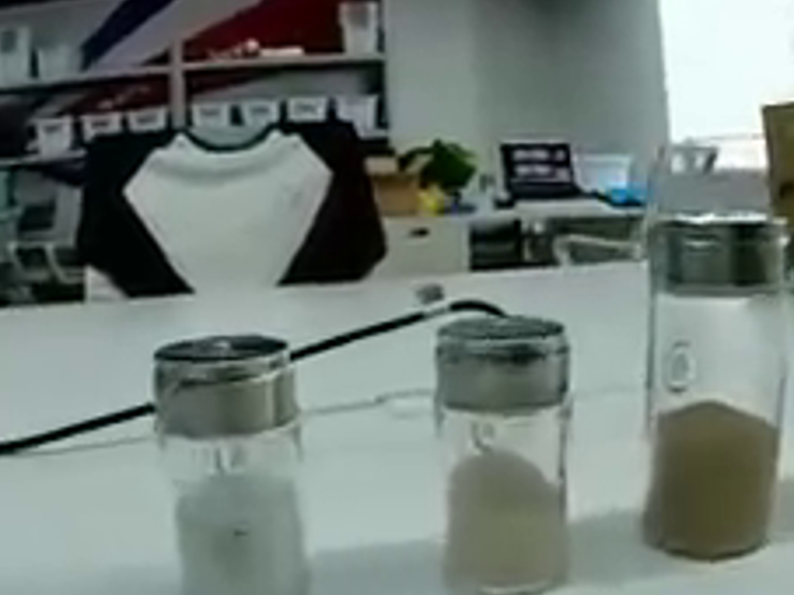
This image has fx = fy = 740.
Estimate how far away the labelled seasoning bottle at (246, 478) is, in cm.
22.3
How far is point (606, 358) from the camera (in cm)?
53.3
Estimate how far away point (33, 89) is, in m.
4.697
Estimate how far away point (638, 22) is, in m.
3.975
